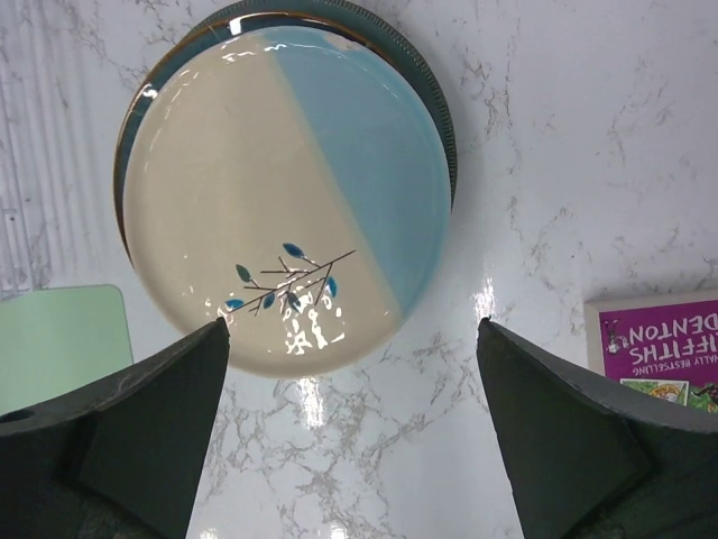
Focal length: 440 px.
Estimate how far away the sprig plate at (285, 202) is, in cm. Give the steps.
Physical size ≈ 20.8 cm
Edges: (243, 368), (327, 31)
Size in pixels = √((327 − 243)² + (368 − 31)²) = 347 px
Depth = focal length × physical size ÷ size in pixels = 440 × 20.8 ÷ 347 = 26.4 cm
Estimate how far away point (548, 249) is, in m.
0.284
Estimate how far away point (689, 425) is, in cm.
6.4
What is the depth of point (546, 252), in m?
0.285
